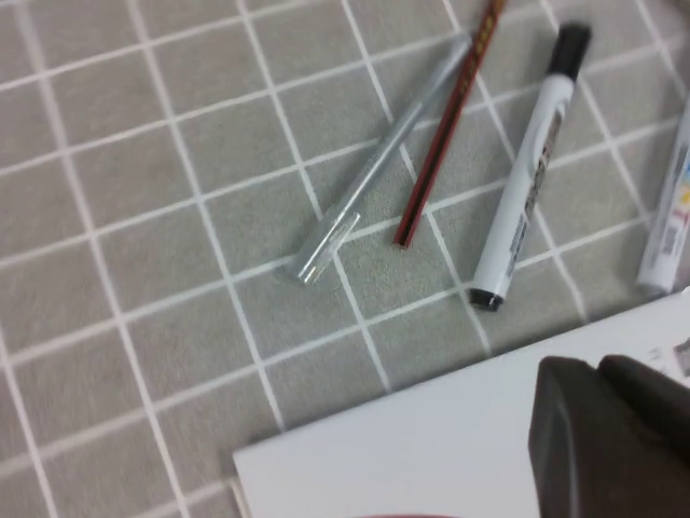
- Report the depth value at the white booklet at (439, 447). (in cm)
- approx. 28.2 cm
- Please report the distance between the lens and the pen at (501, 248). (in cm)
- approx. 29.2 cm
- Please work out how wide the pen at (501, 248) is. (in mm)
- approx. 14 mm
